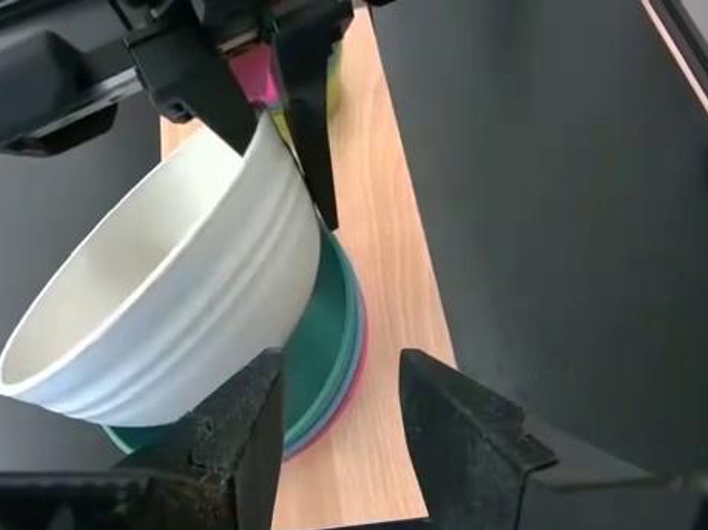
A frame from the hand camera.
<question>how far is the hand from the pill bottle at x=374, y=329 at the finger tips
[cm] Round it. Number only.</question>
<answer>not visible</answer>
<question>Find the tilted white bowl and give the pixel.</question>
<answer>x=170, y=278</answer>
